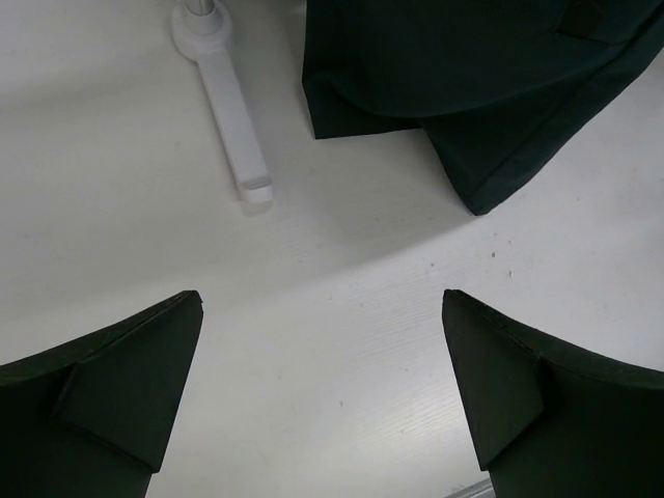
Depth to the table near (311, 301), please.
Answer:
Approx. 39.0 cm
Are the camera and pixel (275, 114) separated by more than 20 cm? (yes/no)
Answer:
Yes
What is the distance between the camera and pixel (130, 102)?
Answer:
Approx. 39.0 cm
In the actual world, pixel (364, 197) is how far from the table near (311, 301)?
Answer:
Approx. 11.8 cm
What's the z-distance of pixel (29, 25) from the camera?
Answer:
Approx. 38.5 cm
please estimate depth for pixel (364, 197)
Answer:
Approx. 41.6 cm
